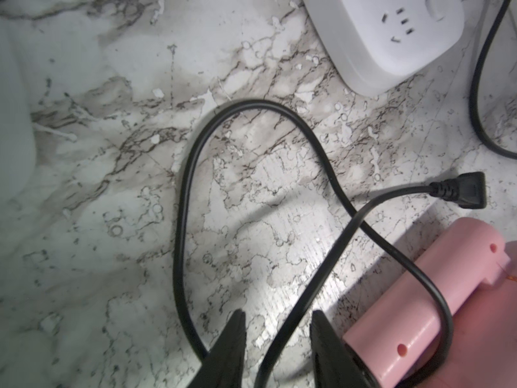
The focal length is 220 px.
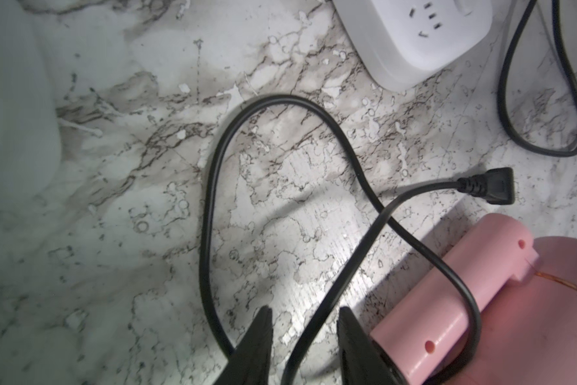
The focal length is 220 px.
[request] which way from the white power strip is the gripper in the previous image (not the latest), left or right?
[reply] left
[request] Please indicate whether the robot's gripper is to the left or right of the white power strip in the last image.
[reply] left
